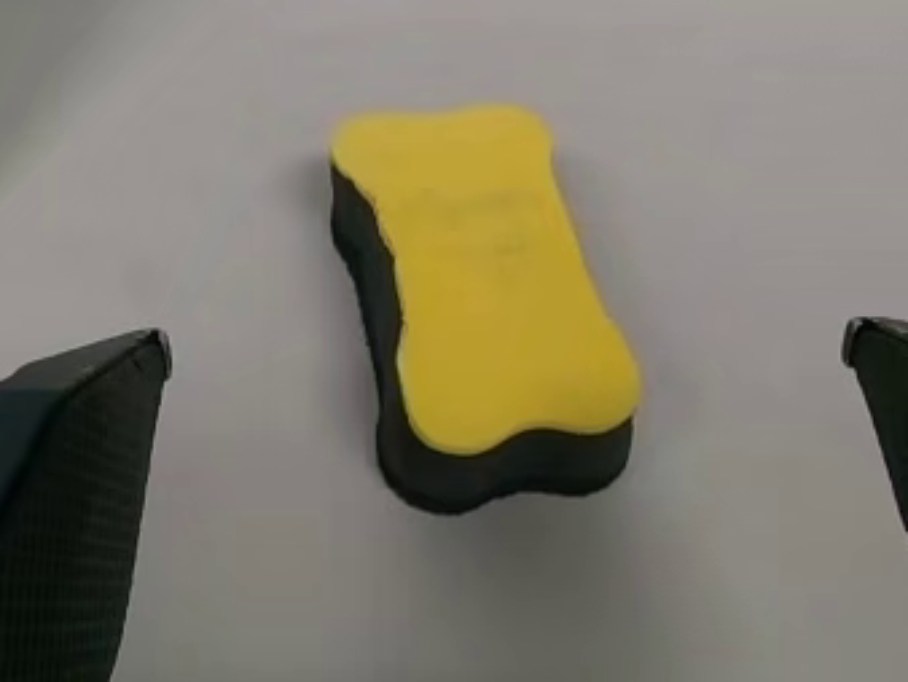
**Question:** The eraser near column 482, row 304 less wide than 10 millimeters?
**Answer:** No.

